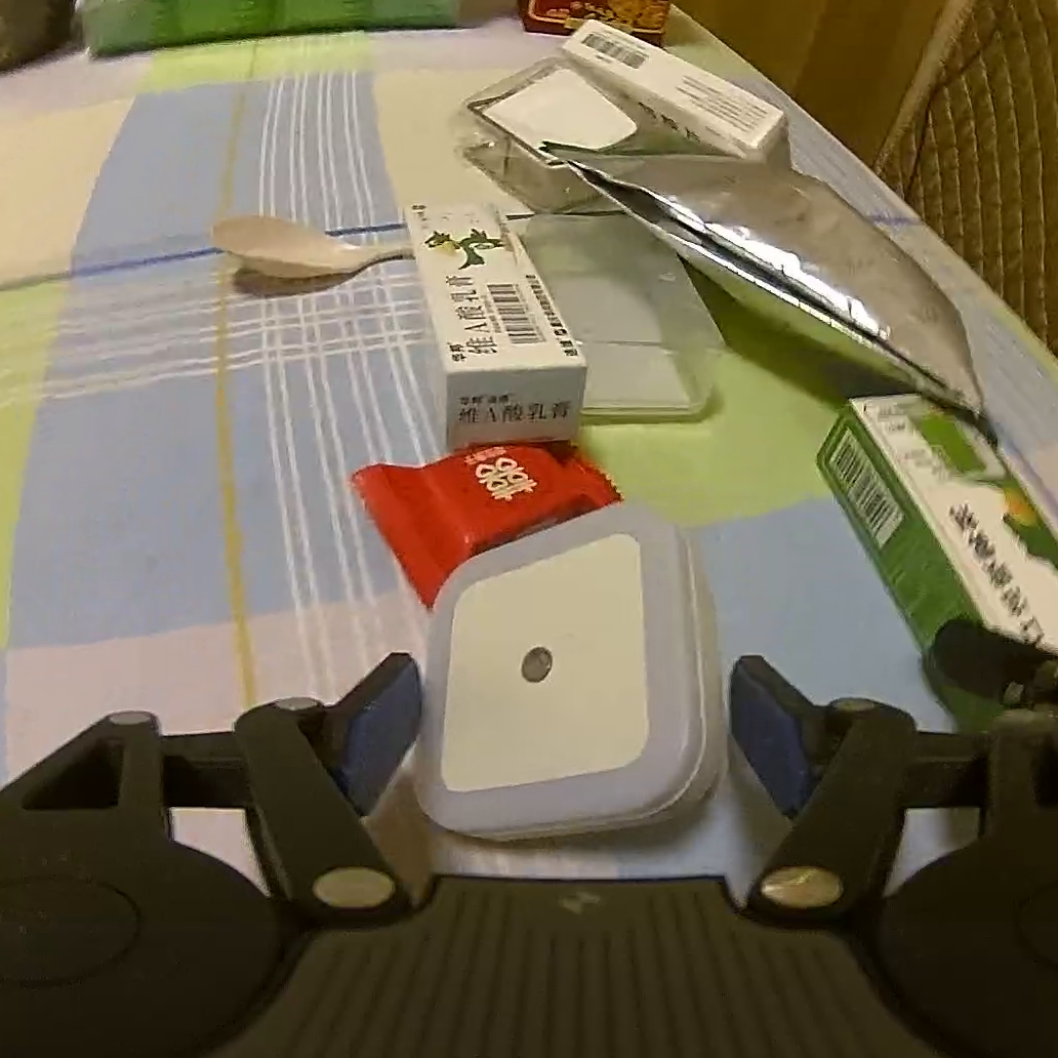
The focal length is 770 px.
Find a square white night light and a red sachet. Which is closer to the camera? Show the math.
Square white night light: pixel (564, 684), depth ≈ 13.5 cm
Red sachet: pixel (492, 499), depth ≈ 19.6 cm
Comparison: 13.5 < 19.6
Answer: square white night light
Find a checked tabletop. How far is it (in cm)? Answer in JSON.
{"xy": [133, 448], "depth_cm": 21.2}
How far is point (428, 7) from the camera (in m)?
0.445
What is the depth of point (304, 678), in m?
0.179
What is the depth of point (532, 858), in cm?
15.8
